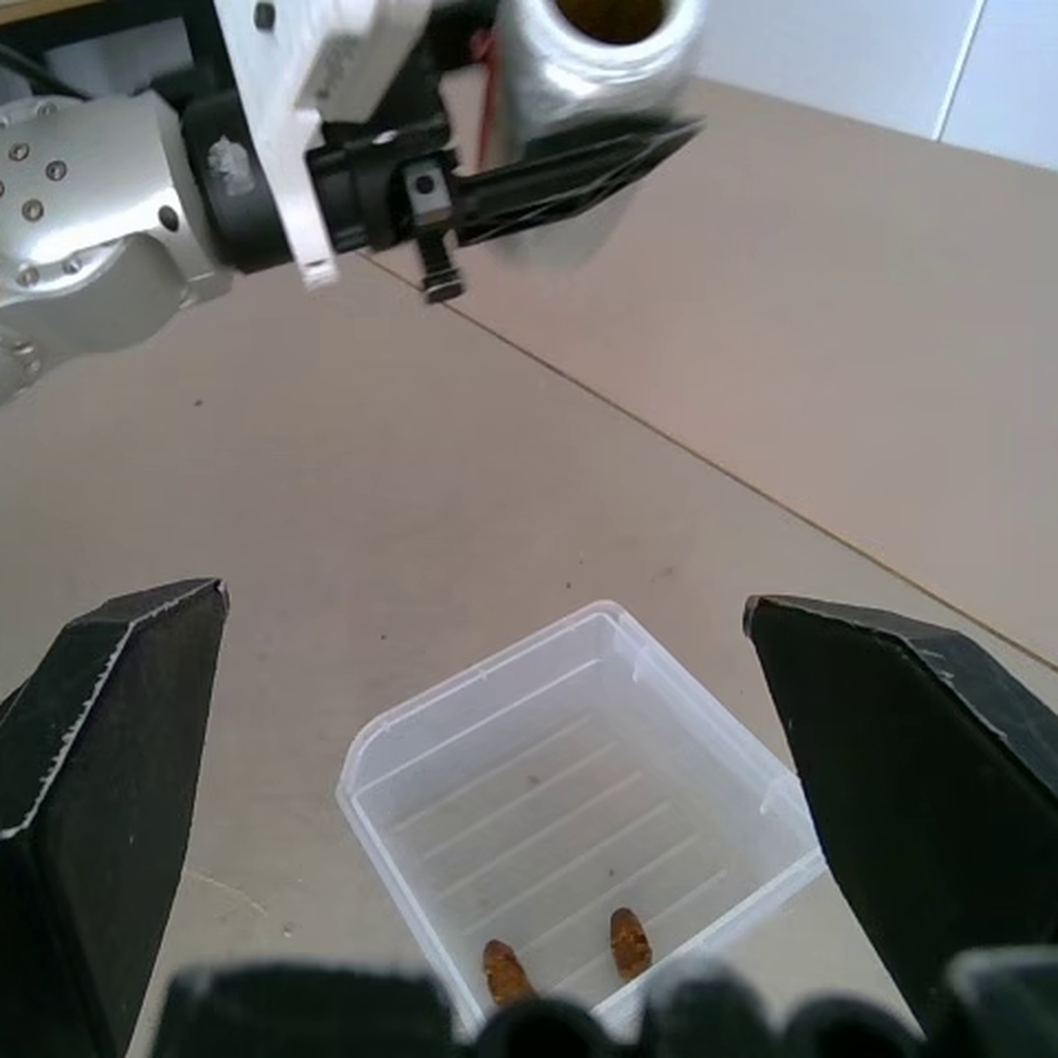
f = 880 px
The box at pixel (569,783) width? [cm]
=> 12.0 cm
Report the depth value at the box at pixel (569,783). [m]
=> 0.284 m
